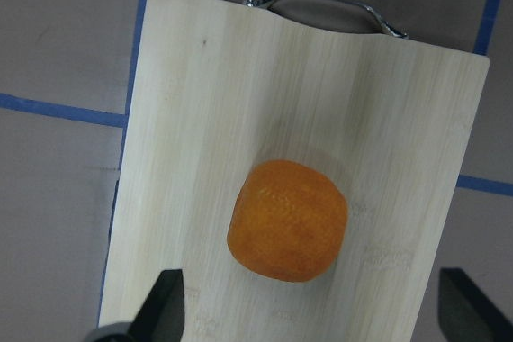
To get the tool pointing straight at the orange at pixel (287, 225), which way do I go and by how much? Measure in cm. left by 0.6, up by 0.5
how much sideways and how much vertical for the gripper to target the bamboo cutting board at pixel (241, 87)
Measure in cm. left by 3.3, up by 7.3
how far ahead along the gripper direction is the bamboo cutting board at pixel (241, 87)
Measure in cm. 9.9
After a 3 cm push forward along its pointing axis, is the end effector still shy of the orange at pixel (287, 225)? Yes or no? Yes.
